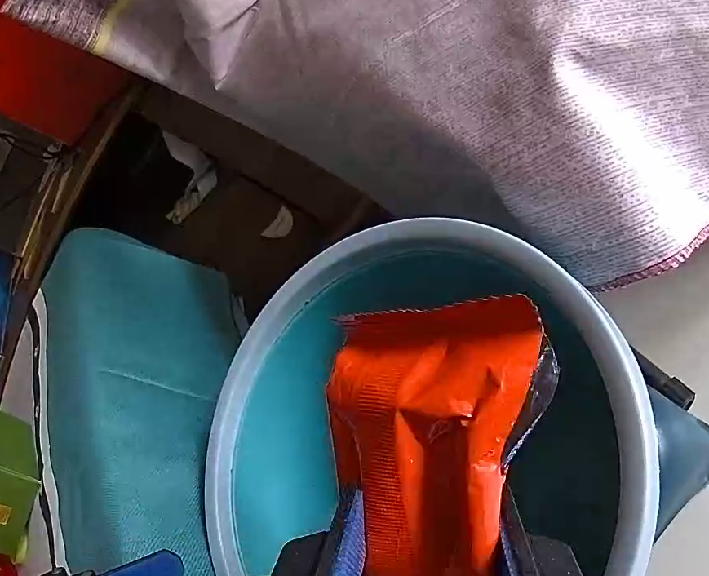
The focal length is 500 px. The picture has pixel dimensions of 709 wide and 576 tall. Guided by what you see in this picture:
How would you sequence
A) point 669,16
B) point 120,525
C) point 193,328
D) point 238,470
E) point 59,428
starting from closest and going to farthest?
point 669,16
point 120,525
point 238,470
point 59,428
point 193,328

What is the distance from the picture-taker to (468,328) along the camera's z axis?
0.116 m

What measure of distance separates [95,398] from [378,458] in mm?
276

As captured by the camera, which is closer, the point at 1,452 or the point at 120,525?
the point at 120,525

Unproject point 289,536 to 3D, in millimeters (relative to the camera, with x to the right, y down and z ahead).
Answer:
(-43, 147, 275)

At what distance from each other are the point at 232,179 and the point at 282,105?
279 mm

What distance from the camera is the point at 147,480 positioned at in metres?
0.268

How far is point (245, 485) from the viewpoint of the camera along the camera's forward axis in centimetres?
27.2

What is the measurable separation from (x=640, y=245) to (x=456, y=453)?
129 mm

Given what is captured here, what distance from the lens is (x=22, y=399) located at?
46.9 cm

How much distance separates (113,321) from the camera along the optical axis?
39.6 cm

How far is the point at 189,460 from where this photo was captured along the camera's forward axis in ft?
0.993

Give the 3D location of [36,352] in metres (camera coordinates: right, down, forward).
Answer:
(-0.351, 0.053, 0.468)

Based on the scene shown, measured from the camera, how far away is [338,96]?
0.911ft

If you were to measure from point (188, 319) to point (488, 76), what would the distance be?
1.212 ft

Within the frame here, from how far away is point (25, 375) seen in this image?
47.8 centimetres

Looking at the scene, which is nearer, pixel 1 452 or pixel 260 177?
pixel 1 452

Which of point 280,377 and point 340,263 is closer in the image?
point 340,263

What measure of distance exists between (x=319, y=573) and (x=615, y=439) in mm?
116

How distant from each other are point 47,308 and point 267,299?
323 millimetres

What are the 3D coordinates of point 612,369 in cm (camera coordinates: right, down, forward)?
(8.3, 2.4, 14.5)

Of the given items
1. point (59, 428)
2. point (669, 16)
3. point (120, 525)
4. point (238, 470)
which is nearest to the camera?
point (669, 16)

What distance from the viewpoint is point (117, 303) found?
42.1 centimetres
